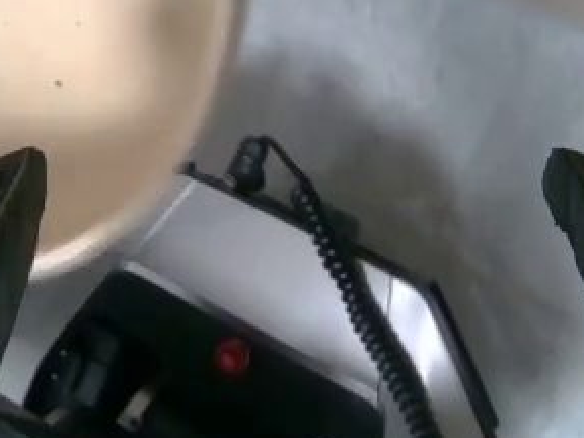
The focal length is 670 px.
1. For this photo, is the spot at (132, 250) or the spot at (420, 372) closer to the camera?
the spot at (420, 372)
2. Is the spot at (299, 274) more in the foreground than the spot at (430, 392)?
nope
3. How far are the spot at (220, 319) and the spot at (514, 100) from each other?
0.393 m
4. What's the camera's distance to the spot at (138, 313)?
0.744 m
